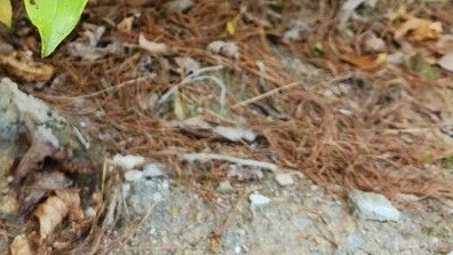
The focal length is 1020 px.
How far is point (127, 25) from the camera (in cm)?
63.8
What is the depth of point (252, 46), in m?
0.649
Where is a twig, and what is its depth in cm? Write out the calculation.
Pixel: (221, 158)
Edges: (161, 152), (278, 167)
Span in pixels = √((278 - 161)² + (167 - 152)²) = 118 px
Real span ≈ 6.3 cm
Distance = focal length × real span / span in pixels = 1020 × 6.3 / 118 = 54.5 cm
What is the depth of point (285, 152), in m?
0.561
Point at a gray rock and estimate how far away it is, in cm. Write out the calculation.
Pixel: (373, 206)
Edges: (349, 196), (399, 217)
Span in pixels = √((399 - 349)² + (217 - 196)²) = 54 px
Real span ≈ 2.8 cm
Distance = focal length × real span / span in pixels = 1020 × 2.8 / 54 = 52.9 cm
